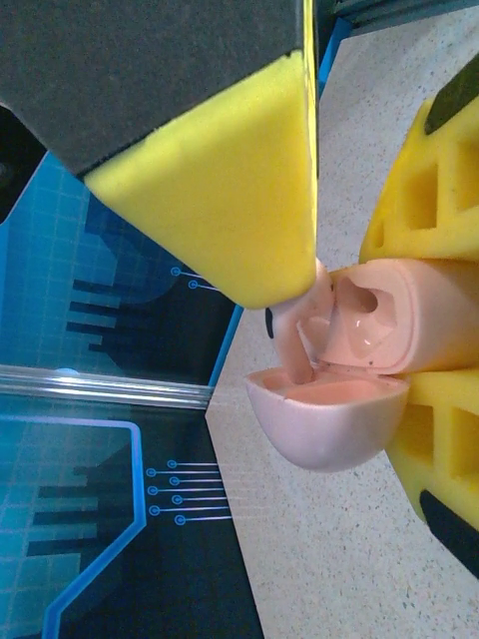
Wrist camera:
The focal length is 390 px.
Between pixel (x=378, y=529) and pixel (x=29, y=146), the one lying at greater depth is pixel (x=378, y=529).
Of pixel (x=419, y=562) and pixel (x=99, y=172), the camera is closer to pixel (x=99, y=172).
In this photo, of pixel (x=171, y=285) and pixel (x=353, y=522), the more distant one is pixel (x=171, y=285).
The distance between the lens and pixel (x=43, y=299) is 0.68 meters.
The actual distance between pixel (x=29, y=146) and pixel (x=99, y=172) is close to 0.08 meters.
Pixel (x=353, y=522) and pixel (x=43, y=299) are 0.60 meters apart.
